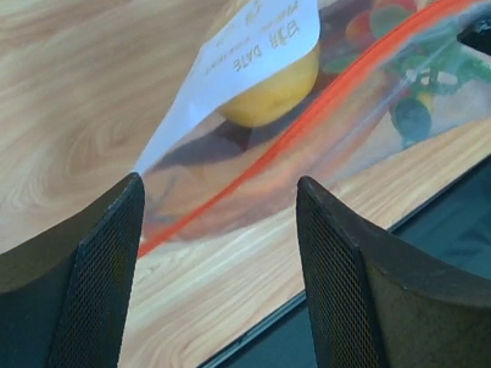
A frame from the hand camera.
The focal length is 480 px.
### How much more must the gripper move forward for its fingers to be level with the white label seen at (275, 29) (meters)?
0.063 meters

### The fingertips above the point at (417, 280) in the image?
Yes

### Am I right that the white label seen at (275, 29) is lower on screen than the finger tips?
No

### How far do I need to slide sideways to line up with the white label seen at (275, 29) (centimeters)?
Right 2.1 centimeters

